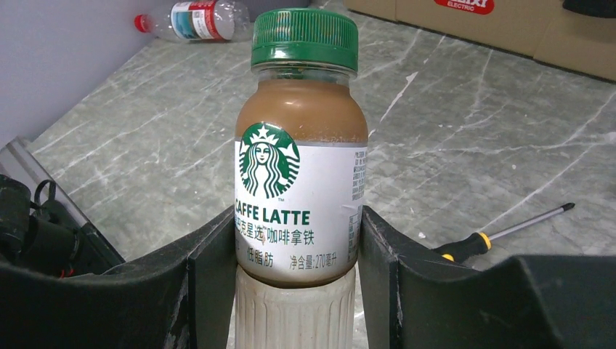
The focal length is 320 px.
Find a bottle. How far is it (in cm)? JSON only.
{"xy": [300, 126], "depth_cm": 10.1}
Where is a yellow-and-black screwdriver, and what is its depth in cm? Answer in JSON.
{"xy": [458, 251], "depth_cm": 29.5}
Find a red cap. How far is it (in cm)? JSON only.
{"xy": [142, 21], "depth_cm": 59.3}
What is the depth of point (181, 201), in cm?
41.5
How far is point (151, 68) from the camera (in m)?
0.577
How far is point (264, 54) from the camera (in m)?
0.106
